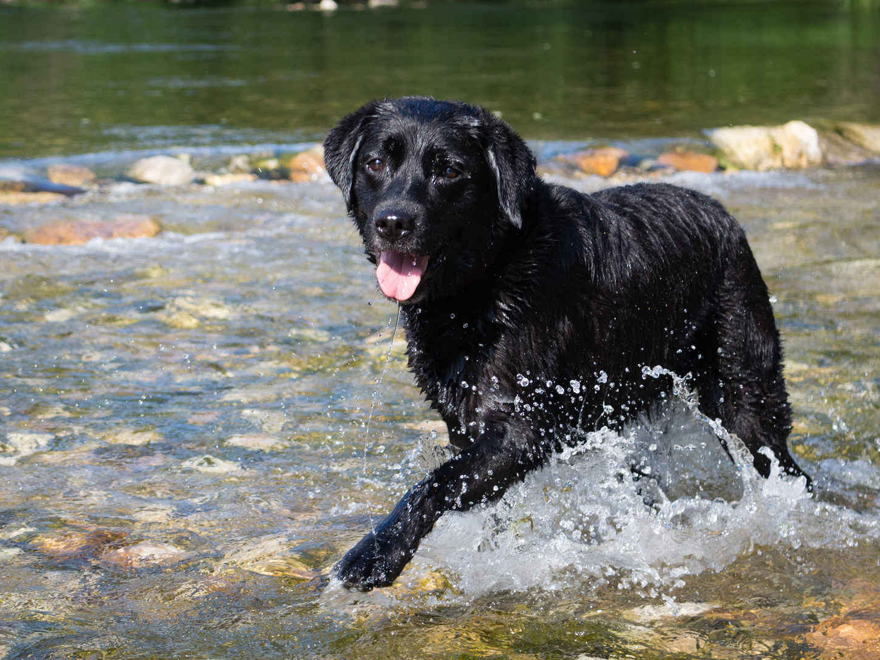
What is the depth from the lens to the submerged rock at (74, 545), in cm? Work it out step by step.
Edges: (31, 543), (128, 534)
Physical size parallel to the image plane ≈ 35.0 cm
Apparent size = √((128 - 31)² + (543 - 534)²) = 97 px
Focal length ≈ 1180 px
Depth = focal length × physical size / apparent size = 1180 × 35.0 / 97 = 425.8 cm
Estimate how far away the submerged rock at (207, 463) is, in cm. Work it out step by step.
Edges: (181, 464), (241, 466)
Physical size parallel to the image plane ≈ 25.6 cm
Apparent size = √((241 - 181)² + (466 - 464)²) = 60 px
Depth = focal length × physical size / apparent size = 1180 × 25.6 / 60 = 503.5 cm
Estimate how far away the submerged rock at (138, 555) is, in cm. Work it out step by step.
Edges: (101, 558), (182, 549)
Physical size parallel to the image plane ≈ 29.2 cm
Apparent size = √((182 - 101)² + (558 - 549)²) = 81 px
Depth = focal length × physical size / apparent size = 1180 × 29.2 / 81 = 425.4 cm
